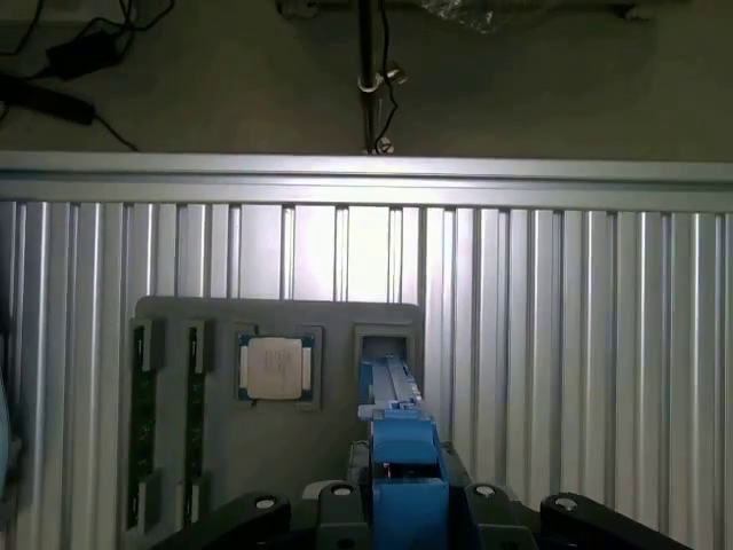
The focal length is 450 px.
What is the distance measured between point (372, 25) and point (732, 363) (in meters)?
0.38

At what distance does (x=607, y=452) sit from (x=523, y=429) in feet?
0.21

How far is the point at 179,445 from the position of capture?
1.038 feet

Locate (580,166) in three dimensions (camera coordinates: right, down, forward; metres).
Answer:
(0.159, -0.084, 0.331)

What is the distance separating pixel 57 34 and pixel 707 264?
151.5 cm

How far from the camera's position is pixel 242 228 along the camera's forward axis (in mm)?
330

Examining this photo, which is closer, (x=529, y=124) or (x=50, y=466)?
(x=50, y=466)

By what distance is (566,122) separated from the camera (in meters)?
1.17

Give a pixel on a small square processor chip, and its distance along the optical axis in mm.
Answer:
(275, 369), 306 mm

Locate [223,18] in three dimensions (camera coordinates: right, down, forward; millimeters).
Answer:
(-380, -700, 1196)

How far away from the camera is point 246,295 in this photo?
0.33 meters

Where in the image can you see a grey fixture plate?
(173, 327)

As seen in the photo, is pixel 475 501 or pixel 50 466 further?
pixel 50 466

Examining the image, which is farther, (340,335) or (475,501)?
(340,335)

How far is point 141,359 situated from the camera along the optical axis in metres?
0.30

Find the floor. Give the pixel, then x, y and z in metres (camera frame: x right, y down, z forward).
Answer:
[229, 86], at (-0.360, -0.513, 1.185)

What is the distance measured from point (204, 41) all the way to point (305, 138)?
379 mm

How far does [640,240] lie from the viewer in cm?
33.1

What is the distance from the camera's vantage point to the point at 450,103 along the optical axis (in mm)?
1169

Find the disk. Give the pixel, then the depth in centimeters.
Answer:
[403, 453], 11.0 centimeters

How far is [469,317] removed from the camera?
1.077 feet
